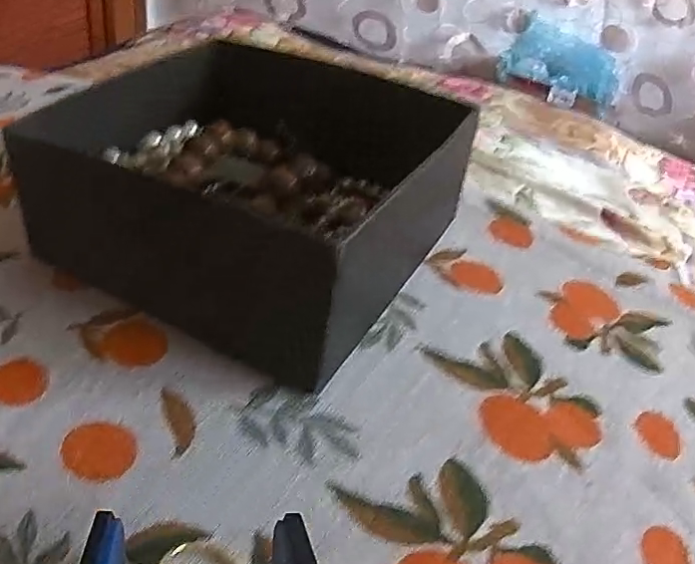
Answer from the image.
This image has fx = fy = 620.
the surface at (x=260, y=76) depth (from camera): 27.0 cm.
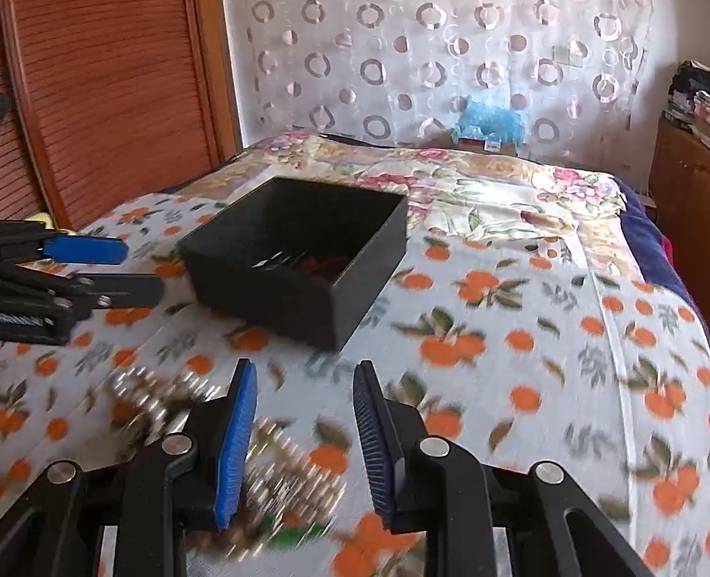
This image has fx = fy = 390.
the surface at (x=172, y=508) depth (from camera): 5.9 cm.
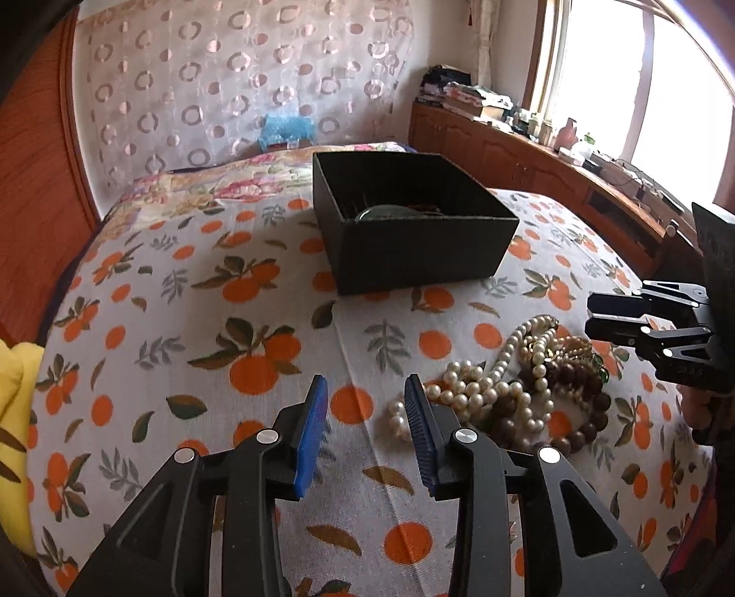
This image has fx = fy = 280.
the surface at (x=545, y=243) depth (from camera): 26.9 cm.
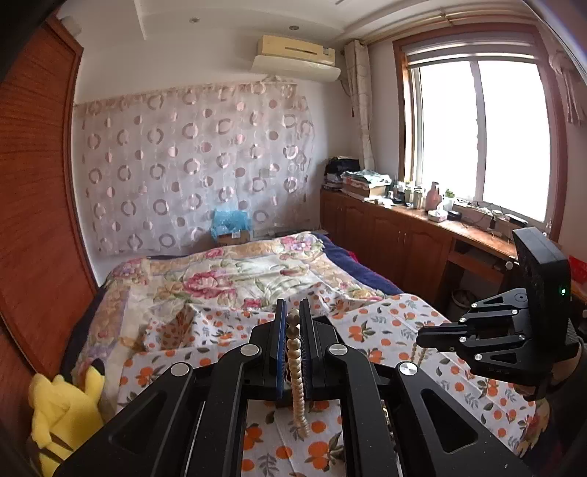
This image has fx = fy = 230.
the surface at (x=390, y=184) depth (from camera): 185.8 cm.
